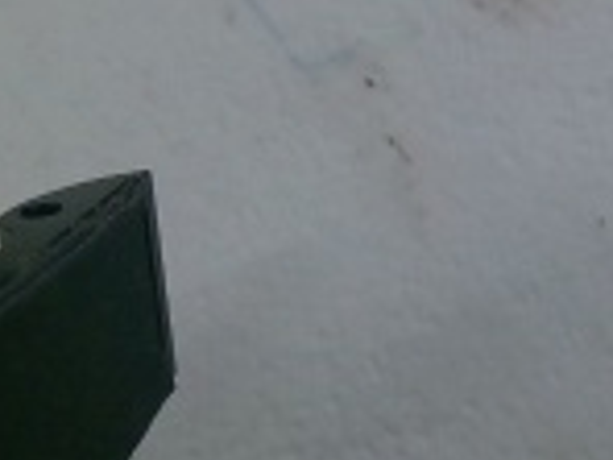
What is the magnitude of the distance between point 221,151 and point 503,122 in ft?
0.16

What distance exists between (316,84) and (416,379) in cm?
5.8

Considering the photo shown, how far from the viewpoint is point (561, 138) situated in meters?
0.15

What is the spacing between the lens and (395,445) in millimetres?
132

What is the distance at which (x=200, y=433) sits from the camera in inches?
5.36

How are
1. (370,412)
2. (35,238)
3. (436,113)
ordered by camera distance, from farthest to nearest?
(436,113)
(370,412)
(35,238)

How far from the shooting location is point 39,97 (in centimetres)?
17.0

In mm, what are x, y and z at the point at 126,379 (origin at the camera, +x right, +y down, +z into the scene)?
(-16, 14, 90)

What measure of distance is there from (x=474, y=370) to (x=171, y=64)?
0.08m

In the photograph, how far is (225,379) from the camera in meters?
0.14

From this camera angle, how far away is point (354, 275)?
0.14 metres

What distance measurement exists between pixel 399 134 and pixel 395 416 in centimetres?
5.0

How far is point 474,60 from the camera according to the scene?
0.537 feet

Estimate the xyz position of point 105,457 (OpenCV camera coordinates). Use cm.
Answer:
(-1.7, 2.0, 8.6)

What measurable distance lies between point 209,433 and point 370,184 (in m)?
0.05

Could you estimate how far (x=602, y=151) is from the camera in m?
0.15

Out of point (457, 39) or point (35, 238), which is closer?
point (35, 238)

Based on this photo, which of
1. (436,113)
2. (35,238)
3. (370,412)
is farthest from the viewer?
(436,113)

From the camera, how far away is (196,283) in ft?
0.48

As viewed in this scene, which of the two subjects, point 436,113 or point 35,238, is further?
point 436,113

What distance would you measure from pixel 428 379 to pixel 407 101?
5.2 centimetres

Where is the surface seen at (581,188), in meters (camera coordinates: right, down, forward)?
(0.047, -0.007, 0.147)
